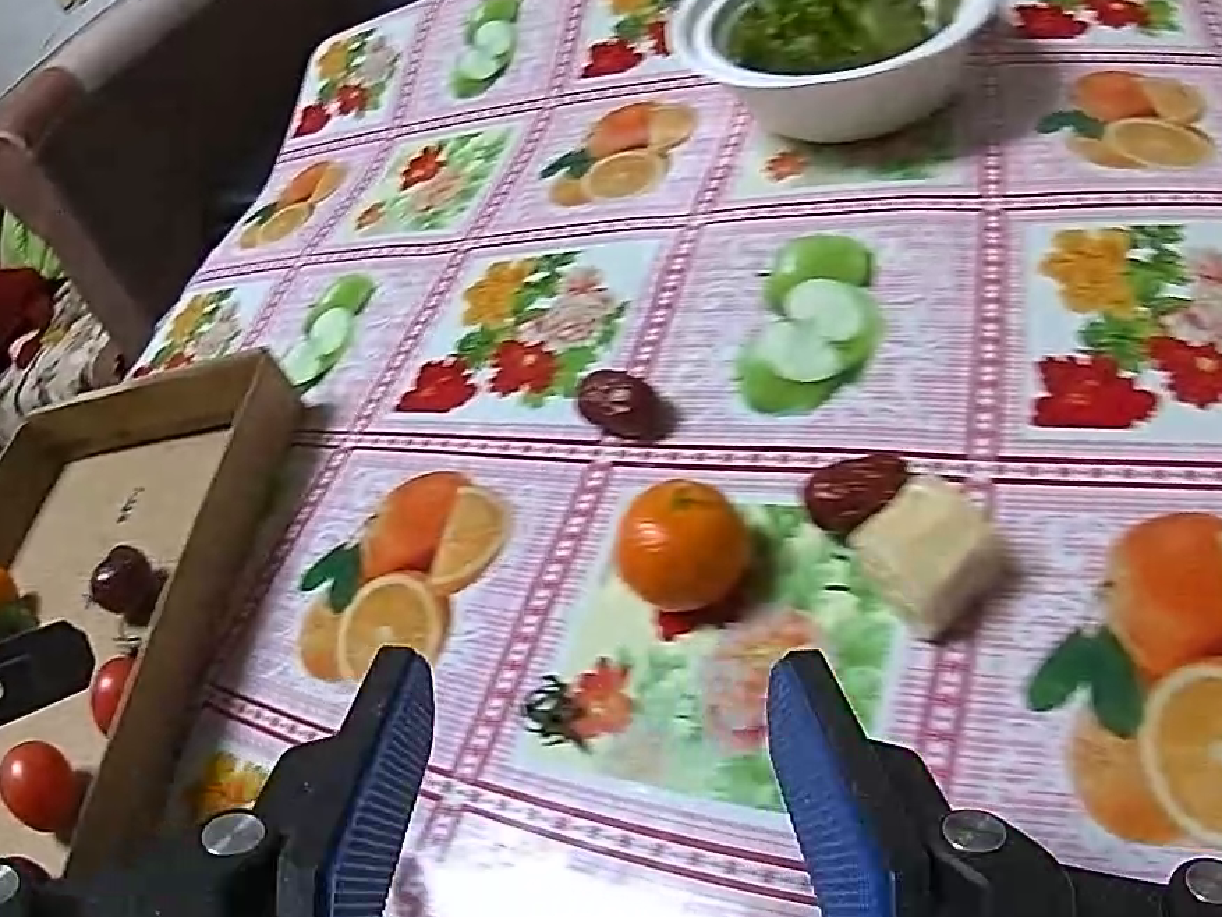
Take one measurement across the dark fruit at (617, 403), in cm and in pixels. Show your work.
Real size ≈ 3.3 cm
Endpoints: (577, 390), (669, 420)
Size in the image = √((669 − 577)² + (420 − 390)²) = 97 px
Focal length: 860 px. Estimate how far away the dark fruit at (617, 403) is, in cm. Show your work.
Depth = focal length × real size ÷ size in the image = 860 × 3.3 ÷ 97 = 29.3 cm
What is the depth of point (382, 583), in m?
0.294
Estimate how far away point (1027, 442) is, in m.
0.228
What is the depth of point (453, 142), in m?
0.501
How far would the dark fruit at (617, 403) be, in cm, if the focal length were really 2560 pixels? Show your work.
Depth = focal length × real size ÷ size in the image = 2560 × 3.3 ÷ 97 = 87.1 cm
